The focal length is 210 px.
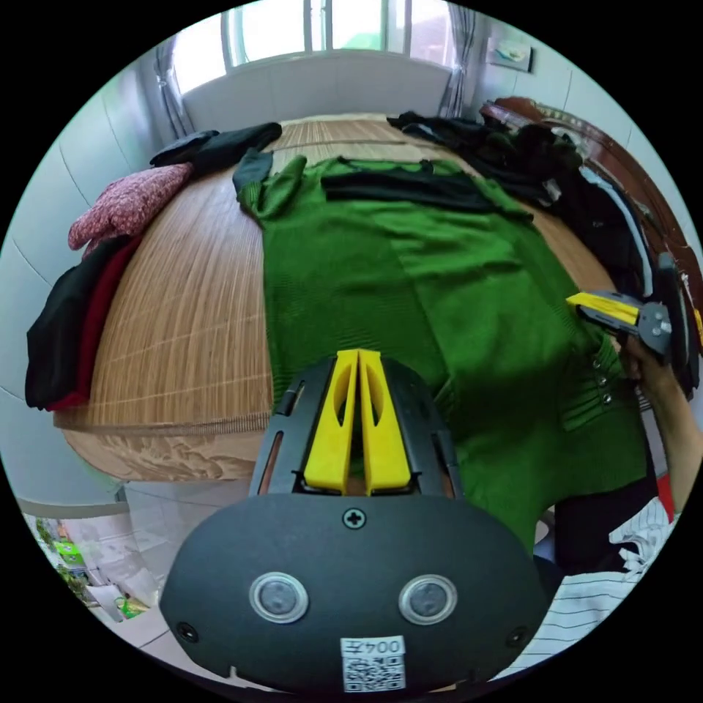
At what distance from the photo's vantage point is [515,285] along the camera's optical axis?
0.26 metres

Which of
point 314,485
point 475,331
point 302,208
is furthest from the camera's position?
point 302,208

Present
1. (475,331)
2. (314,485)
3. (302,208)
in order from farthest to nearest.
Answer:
(302,208) > (475,331) > (314,485)

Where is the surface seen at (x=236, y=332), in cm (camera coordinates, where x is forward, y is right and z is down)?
(22.9, -14.7, -3.4)

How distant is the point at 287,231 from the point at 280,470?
33.5 centimetres

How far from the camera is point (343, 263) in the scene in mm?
250

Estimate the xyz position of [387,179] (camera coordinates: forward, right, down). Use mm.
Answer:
(348, 69, -394)

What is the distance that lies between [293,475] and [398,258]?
0.911ft

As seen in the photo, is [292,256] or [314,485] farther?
[292,256]

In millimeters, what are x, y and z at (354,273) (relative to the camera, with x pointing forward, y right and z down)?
(243, -1, -106)

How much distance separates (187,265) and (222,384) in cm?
27.0

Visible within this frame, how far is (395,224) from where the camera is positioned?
28.8 centimetres

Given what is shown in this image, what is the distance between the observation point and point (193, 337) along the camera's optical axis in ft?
0.75

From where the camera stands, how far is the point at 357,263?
0.25m

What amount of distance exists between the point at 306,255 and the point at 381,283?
0.11 metres

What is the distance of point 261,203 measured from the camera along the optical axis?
0.31m

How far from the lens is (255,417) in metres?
0.20

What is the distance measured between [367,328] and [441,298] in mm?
107

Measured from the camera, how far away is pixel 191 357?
217mm

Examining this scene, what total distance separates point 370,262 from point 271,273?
13.4cm

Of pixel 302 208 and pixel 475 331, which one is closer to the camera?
pixel 475 331

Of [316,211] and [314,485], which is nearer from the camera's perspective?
[314,485]

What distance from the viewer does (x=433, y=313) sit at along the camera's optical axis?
230 mm
